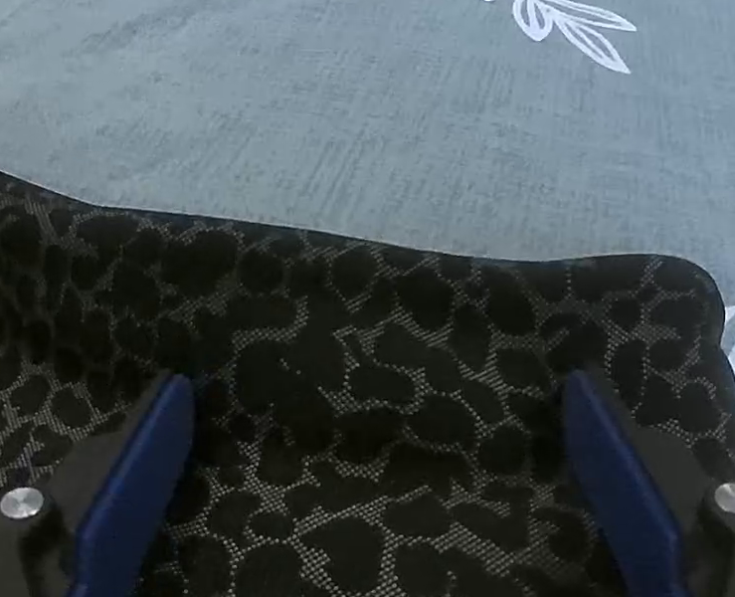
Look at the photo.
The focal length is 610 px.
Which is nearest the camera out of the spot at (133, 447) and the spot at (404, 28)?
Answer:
The spot at (133, 447)
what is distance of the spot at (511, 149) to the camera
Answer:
195 millimetres
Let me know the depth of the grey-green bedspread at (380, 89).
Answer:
216 millimetres
